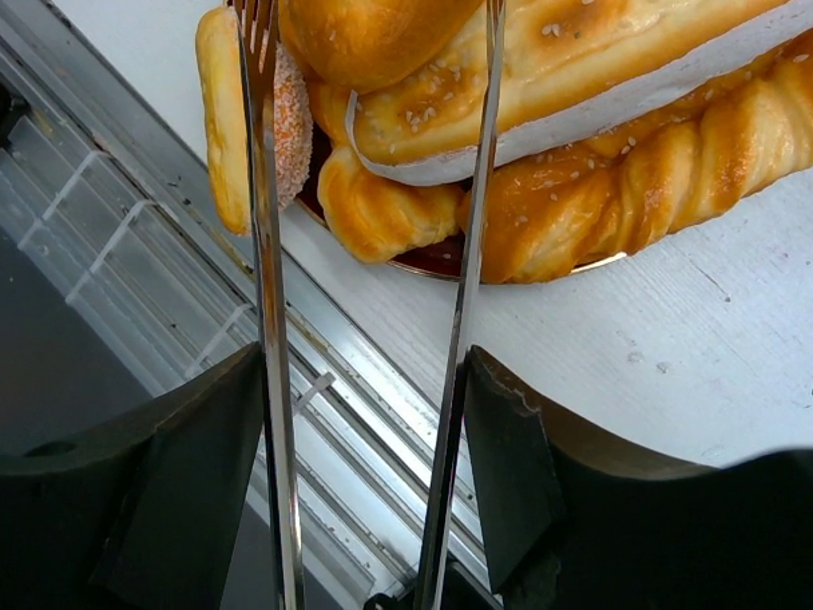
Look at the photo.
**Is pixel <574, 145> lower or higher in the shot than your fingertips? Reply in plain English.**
Pixel <574, 145> is higher in the shot.

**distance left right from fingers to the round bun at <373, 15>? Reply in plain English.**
0.001 metres to the right, roughly.

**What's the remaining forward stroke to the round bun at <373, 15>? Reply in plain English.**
Estimated 0.111 metres.

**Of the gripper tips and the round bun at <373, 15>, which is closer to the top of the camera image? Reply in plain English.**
The round bun at <373, 15> is closer to the top edge than the gripper tips.

